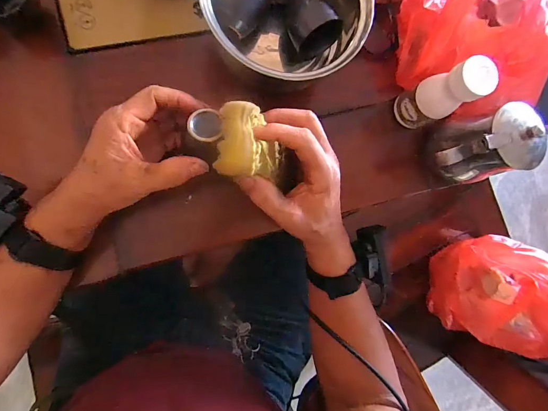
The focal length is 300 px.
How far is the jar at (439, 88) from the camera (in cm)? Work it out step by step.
Opposite edges: (395, 118), (496, 67)
Actual span ≈ 13.0 cm
Span in the image = √((496 - 395)² + (118 - 67)²) = 113 px
Depth = focal length × actual span / span in the image = 300 × 13.0 / 113 = 34.5 cm
